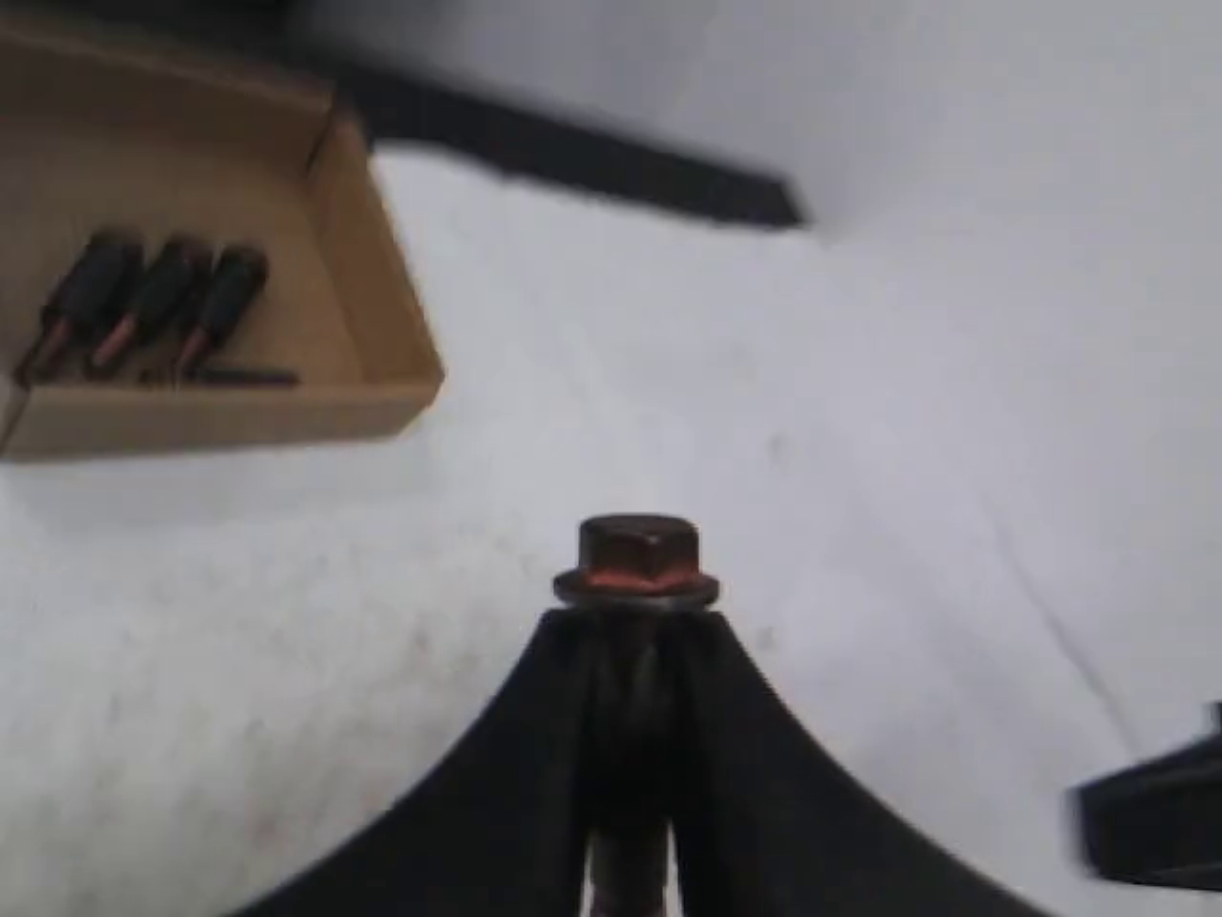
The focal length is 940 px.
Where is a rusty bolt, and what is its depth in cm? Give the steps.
Pixel: (634, 558)
Edge pixels: (637, 601), (640, 515)
Size in pixels = √((640 − 637)² + (601 − 515)²) = 86 px
Real size ≈ 1.0 cm
Depth = focal length × real size / size in pixels = 940 × 1.0 / 86 = 10.9 cm
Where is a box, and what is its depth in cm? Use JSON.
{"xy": [146, 134], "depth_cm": 40.8}
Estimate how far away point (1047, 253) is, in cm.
68.5
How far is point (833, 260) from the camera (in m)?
0.820
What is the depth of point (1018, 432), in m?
0.713
